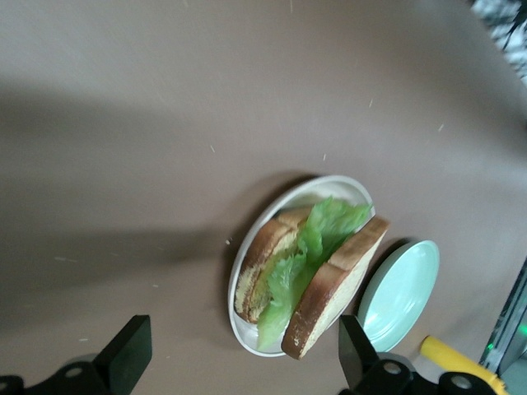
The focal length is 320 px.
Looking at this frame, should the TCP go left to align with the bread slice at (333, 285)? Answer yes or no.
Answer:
no
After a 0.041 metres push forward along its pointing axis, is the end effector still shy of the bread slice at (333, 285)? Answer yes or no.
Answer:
yes
